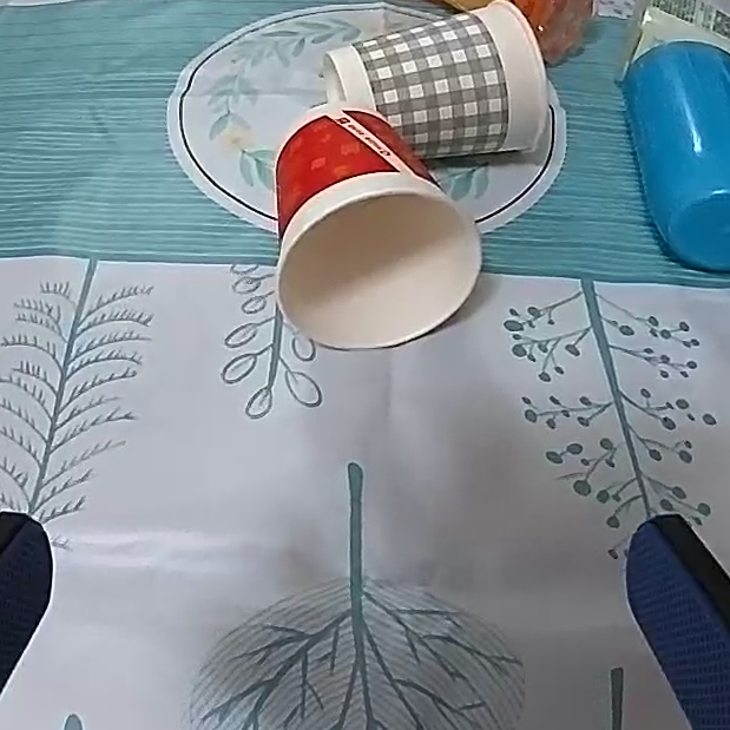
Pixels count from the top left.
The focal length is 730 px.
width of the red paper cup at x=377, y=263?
65 mm
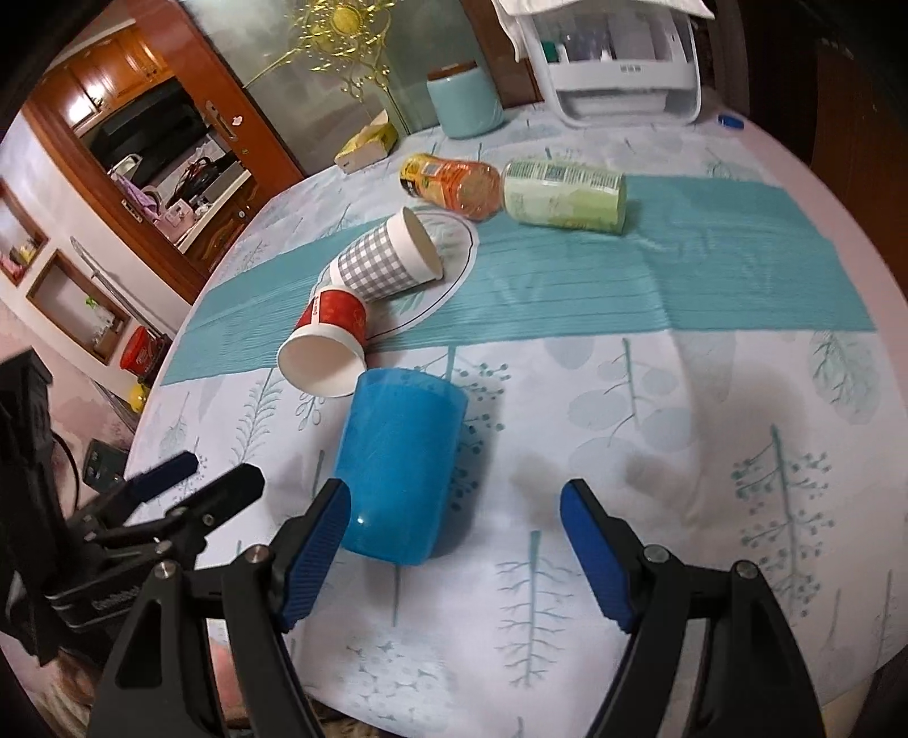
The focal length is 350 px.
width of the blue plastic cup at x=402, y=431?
64 mm
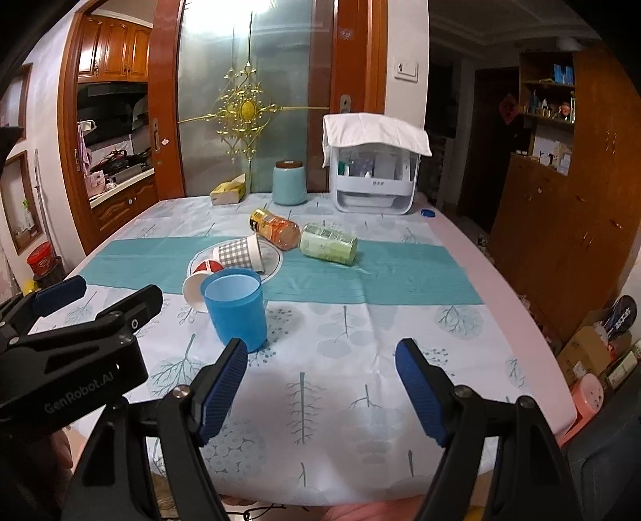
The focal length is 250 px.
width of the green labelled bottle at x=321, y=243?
61 mm
